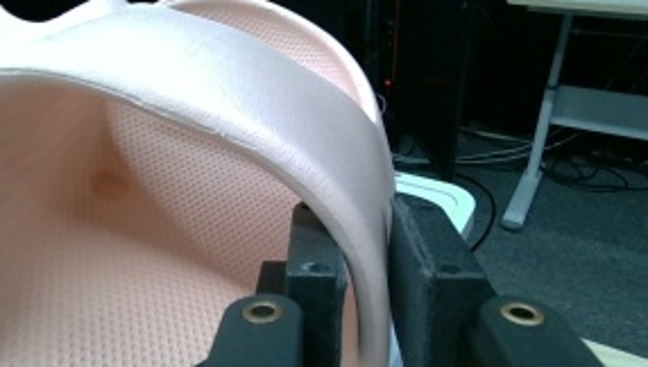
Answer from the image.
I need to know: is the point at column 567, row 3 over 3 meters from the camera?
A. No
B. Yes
A
